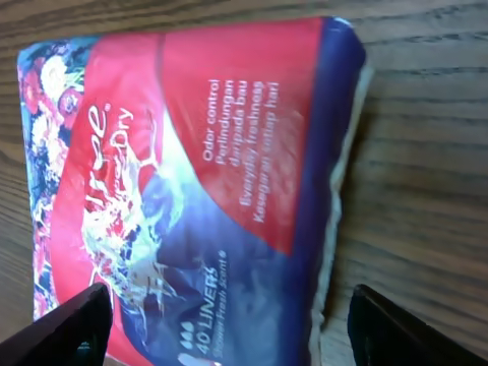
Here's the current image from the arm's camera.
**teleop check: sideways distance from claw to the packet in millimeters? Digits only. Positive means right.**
-10

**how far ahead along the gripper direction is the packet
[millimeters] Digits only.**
19

